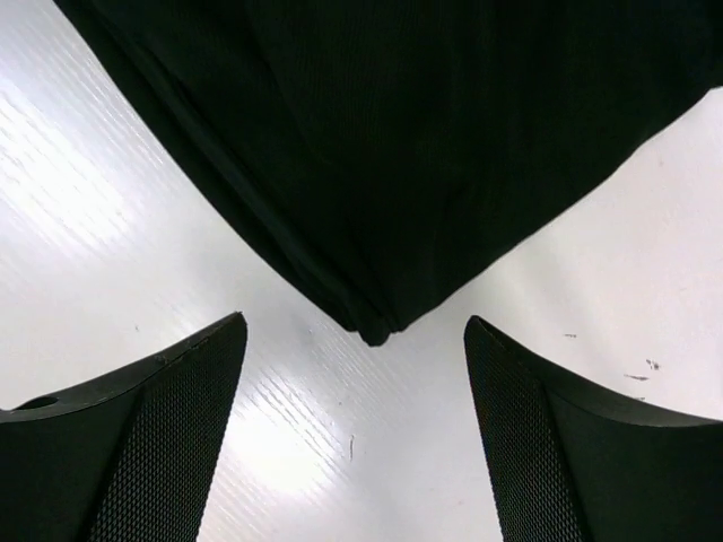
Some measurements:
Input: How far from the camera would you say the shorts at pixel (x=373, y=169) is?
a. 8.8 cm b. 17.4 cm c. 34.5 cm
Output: b
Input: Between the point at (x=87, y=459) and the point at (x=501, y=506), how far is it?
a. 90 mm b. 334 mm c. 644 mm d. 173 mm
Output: a
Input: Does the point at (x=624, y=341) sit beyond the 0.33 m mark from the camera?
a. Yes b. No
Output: b
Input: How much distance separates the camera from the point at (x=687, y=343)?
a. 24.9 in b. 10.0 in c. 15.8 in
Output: b
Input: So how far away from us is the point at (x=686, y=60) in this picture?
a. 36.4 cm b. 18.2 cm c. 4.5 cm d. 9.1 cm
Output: b
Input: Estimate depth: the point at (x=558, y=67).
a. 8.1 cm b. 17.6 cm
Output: b
